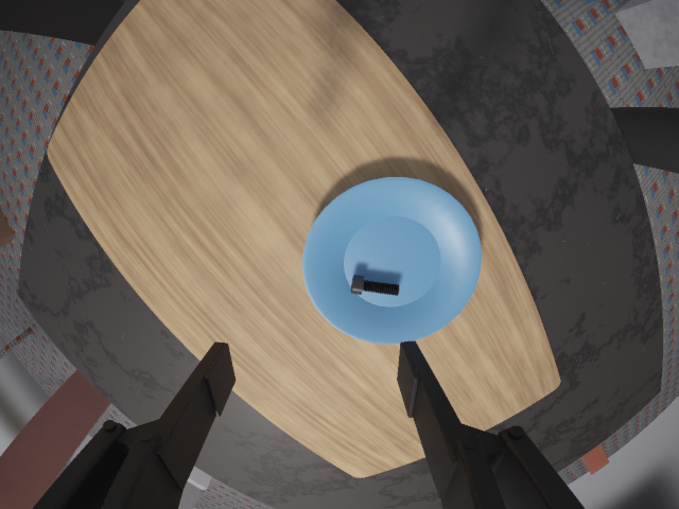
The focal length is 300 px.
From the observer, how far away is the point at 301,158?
218 millimetres

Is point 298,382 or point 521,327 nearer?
point 521,327

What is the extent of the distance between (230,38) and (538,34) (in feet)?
0.845

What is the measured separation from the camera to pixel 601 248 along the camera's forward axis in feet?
0.738

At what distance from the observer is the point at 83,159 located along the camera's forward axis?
0.736 ft

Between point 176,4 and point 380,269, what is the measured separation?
0.303m

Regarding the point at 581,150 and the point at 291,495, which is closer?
the point at 581,150

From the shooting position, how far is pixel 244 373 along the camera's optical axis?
303 millimetres

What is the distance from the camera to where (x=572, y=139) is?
0.633ft

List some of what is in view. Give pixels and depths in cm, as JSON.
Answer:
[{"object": "plate", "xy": [393, 250], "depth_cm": 23.6}, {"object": "bolt", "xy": [372, 286], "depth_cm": 23.6}]

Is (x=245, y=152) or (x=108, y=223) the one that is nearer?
(x=245, y=152)

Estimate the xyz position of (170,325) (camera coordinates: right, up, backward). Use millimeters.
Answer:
(-188, -78, -287)

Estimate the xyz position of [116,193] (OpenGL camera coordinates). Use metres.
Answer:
(-0.225, 0.061, -0.236)

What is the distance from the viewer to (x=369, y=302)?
0.833 ft

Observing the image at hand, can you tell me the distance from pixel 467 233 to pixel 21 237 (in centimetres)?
285.3

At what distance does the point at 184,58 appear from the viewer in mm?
190

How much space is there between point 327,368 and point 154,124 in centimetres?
28.9

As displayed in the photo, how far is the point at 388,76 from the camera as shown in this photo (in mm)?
191
